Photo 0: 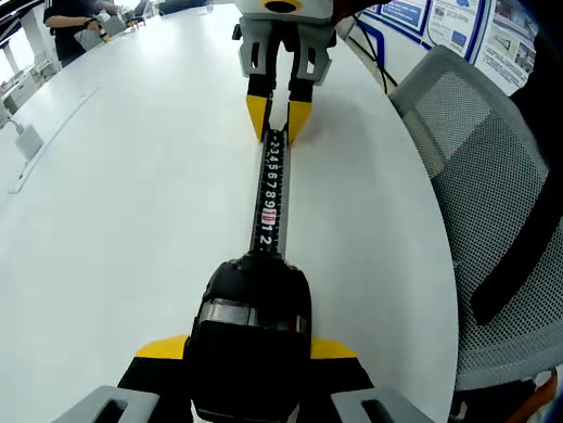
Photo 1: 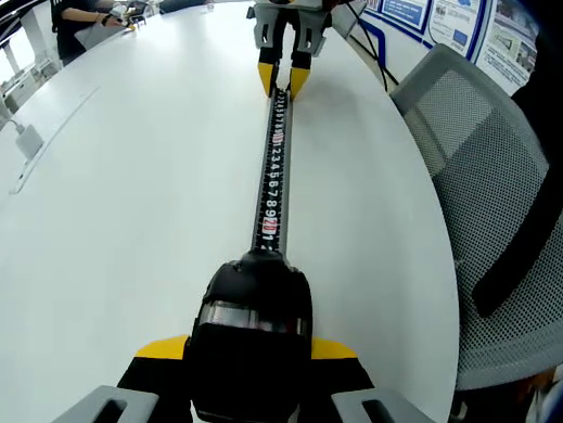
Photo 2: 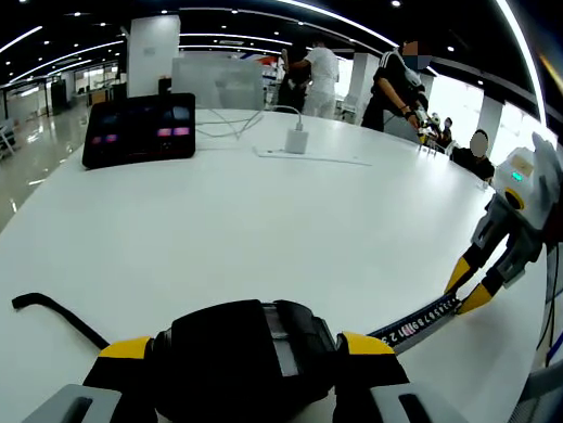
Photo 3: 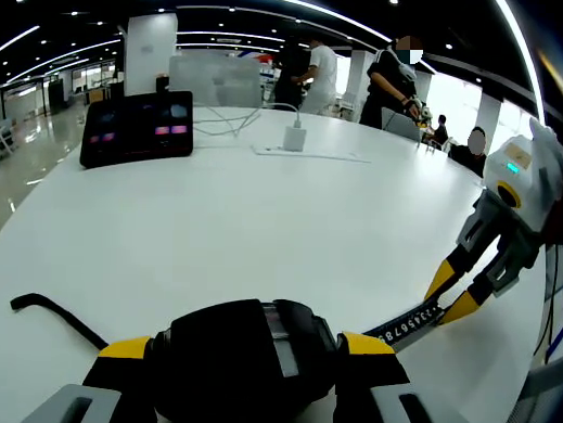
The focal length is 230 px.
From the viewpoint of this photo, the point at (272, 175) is 38.0 cm away.
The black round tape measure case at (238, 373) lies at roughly 6.1 cm from the camera.
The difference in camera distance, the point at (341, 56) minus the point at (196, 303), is 527.7 cm.
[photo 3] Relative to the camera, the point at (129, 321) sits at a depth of 12.9 cm.
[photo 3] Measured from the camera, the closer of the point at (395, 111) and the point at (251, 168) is the point at (251, 168).
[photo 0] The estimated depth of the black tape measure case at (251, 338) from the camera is 6.6 cm.
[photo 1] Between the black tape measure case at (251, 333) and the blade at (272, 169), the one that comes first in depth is the black tape measure case.
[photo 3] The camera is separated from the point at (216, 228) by 24.0 cm.
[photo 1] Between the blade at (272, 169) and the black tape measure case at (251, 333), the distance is 16.8 cm.
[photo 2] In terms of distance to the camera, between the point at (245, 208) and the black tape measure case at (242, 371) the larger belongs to the point at (245, 208).
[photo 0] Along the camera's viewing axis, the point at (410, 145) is 28.0 cm out.
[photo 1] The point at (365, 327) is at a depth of 15.6 cm.
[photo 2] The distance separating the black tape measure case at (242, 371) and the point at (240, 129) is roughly 64.9 cm.
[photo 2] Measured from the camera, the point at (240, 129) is 63.1 cm away.
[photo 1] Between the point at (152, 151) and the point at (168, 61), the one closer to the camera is the point at (152, 151).
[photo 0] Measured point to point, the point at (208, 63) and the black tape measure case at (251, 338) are 46.4 cm apart.
